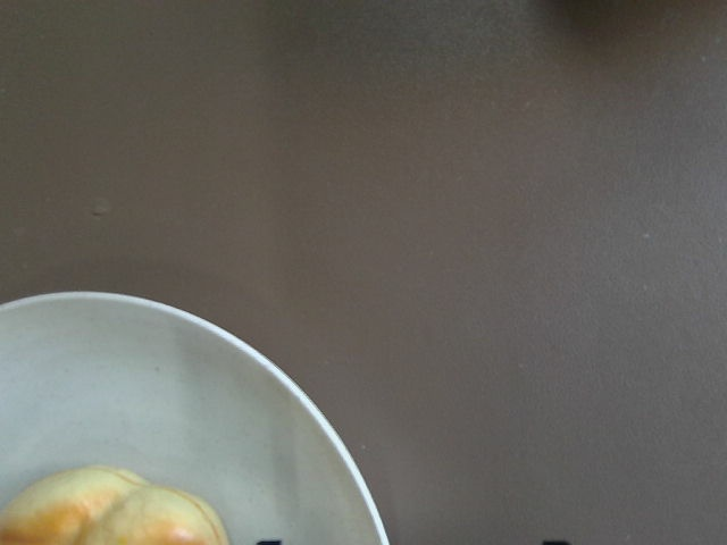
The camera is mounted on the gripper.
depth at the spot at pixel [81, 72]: 19.7 centimeters
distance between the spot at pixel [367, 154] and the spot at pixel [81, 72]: 11.5 centimeters
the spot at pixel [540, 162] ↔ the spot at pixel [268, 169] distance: 9.1 centimeters
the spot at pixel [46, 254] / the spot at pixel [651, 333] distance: 21.3 centimeters
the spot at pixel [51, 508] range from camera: 17.4 centimeters
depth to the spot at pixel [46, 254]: 19.8 centimeters
